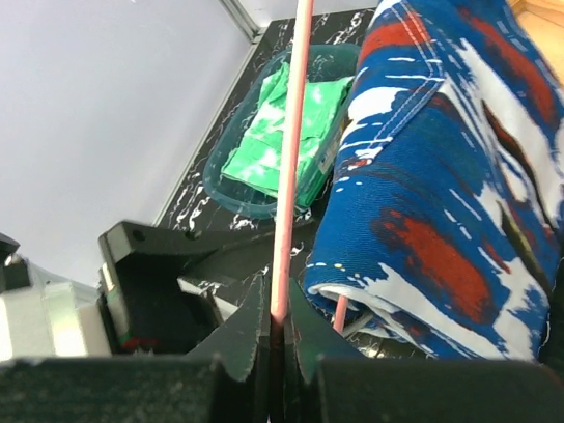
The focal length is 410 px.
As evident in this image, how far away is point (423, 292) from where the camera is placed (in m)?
0.201

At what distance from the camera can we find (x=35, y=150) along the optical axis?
2.622 feet

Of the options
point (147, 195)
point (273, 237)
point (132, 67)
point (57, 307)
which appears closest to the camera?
point (57, 307)

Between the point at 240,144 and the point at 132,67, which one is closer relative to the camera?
the point at 240,144

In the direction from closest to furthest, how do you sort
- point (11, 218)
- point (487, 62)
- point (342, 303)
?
point (342, 303), point (487, 62), point (11, 218)

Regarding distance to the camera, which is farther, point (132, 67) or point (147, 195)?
point (147, 195)

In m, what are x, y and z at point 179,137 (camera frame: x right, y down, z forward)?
(-0.260, -0.188, 1.043)

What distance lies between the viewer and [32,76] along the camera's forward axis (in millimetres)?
773

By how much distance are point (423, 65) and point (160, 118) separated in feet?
2.821

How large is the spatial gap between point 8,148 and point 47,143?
0.225 ft

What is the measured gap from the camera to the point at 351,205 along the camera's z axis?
19.7 centimetres

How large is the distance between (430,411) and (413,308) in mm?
177

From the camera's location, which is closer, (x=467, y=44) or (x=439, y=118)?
(x=439, y=118)

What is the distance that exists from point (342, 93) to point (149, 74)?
0.488m

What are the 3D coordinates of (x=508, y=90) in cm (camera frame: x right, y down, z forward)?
(15.1, -8.0, 27.1)

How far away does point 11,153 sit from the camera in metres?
0.770

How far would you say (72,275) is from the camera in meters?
0.902

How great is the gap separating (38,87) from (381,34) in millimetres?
762

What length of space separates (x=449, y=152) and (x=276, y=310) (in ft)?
0.531

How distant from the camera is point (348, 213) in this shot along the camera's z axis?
0.641ft

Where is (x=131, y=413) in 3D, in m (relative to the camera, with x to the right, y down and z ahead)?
(-0.012, 0.015, 0.030)

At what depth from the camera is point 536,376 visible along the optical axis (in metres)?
0.032

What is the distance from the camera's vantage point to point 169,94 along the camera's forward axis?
99.7 centimetres
